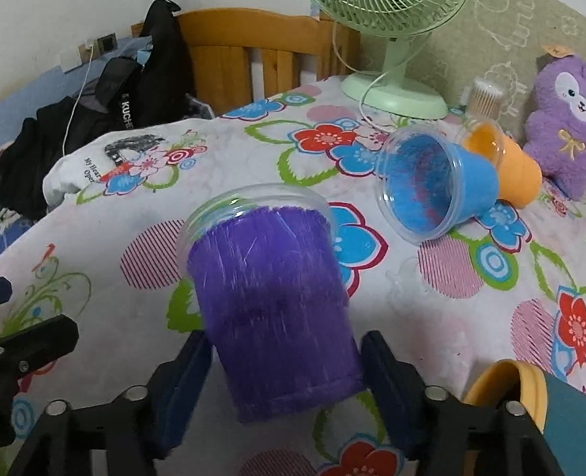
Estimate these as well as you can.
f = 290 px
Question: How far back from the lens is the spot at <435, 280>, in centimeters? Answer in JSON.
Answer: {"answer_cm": 17.2}

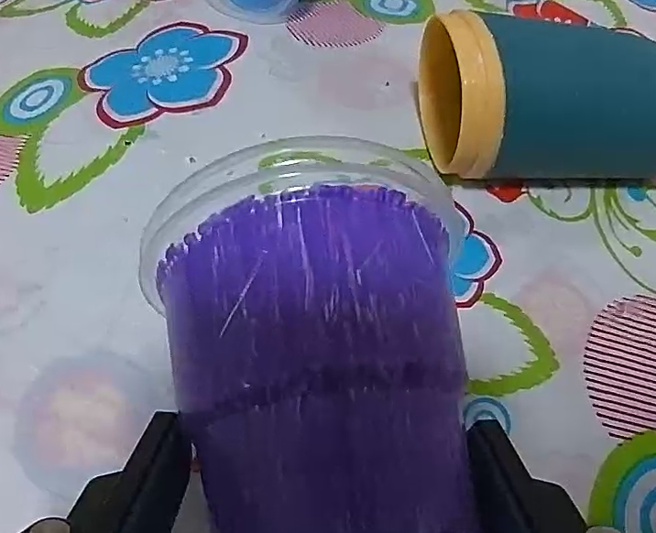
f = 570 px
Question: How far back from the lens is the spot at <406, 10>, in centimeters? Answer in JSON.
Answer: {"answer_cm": 30.1}

